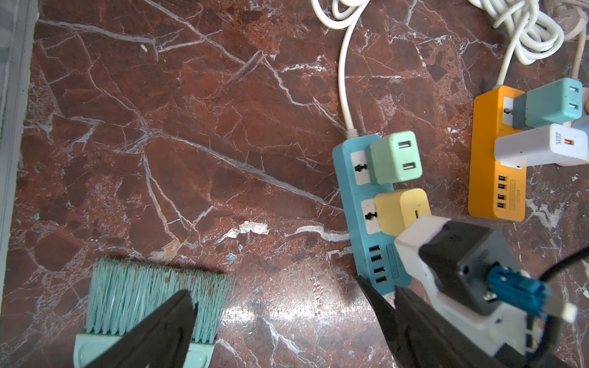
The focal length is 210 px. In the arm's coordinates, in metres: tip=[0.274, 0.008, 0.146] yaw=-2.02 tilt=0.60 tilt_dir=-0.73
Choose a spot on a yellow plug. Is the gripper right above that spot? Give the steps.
Yellow plug: at (402, 206)
Where the gripper would land: (270, 245)
Gap right in the image: about 0.109 m
Gap up in the image: about 0.039 m
Image right, in the arm's axes = (cos(yaw), sin(yaw)) = (cos(-2.02), sin(-2.02)) = (-0.434, -0.901)
Image up, in the arm's axes = (-sin(yaw), cos(yaw)) = (0.901, -0.434)
Move = gap right * image right + gap up * image up = 0.109 * (-0.434, -0.901) + 0.039 * (0.901, -0.434) = (-0.012, -0.115) m
Goal = tip + move = (0.274, 0.008) + (-0.012, -0.115) = (0.262, -0.107) m
Length of the move = sqrt((-0.012)^2 + (-0.115)^2) = 0.116 m
Lined up (within 0.02 m)? 0.116 >= 0.02, so no
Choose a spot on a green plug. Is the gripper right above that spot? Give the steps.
Green plug: at (393, 159)
Where the gripper would land: (270, 245)
Gap right in the image: about 0.102 m
Gap up in the image: about 0.078 m
Image right, in the arm's axes = (cos(yaw), sin(yaw)) = (cos(-2.02), sin(-2.02)) = (-0.434, -0.901)
Image up, in the arm's axes = (-sin(yaw), cos(yaw)) = (0.901, -0.434)
Move = gap right * image right + gap up * image up = 0.102 * (-0.434, -0.901) + 0.078 * (0.901, -0.434) = (0.026, -0.126) m
Goal = tip + move = (0.274, 0.008) + (0.026, -0.126) = (0.300, -0.118) m
Length of the move = sqrt(0.026^2 + (-0.126)^2) = 0.129 m
Lined up (within 0.02 m)? 0.129 >= 0.02, so no
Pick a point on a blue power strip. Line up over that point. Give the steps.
Blue power strip: at (379, 266)
Where the gripper would land: (270, 245)
Gap right in the image: about 0.112 m
Gap up in the image: about -0.020 m
Image right, in the arm's axes = (cos(yaw), sin(yaw)) = (cos(-2.02), sin(-2.02)) = (-0.434, -0.901)
Image up, in the arm's axes = (-sin(yaw), cos(yaw)) = (0.901, -0.434)
Move = gap right * image right + gap up * image up = 0.112 * (-0.434, -0.901) + (-0.020) * (0.901, -0.434) = (-0.067, -0.092) m
Goal = tip + move = (0.274, 0.008) + (-0.067, -0.092) = (0.207, -0.084) m
Length of the move = sqrt((-0.067)^2 + (-0.092)^2) = 0.114 m
Lined up before the move (within 0.02 m)? 0.114 >= 0.02, so no
